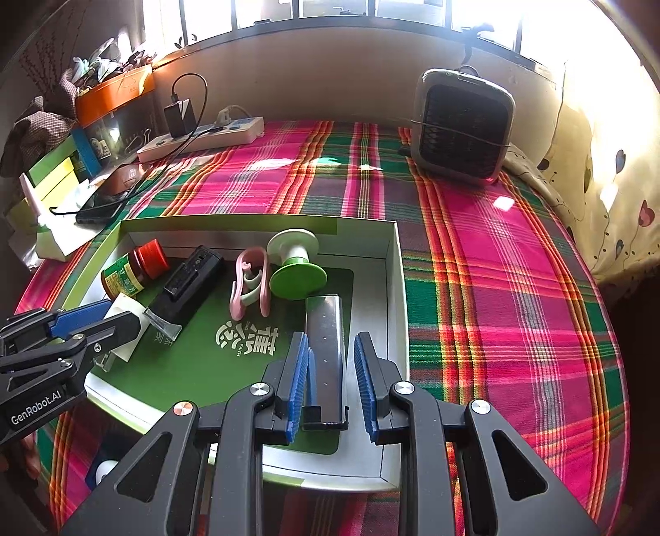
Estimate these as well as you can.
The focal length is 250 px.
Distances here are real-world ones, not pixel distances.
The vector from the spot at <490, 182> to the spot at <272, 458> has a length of thirty-four centimetres.
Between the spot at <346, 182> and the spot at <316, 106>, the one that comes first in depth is the spot at <346, 182>.
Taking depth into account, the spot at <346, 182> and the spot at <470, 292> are seventeen centimetres apart.
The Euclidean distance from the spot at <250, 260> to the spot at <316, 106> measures forty-one centimetres.
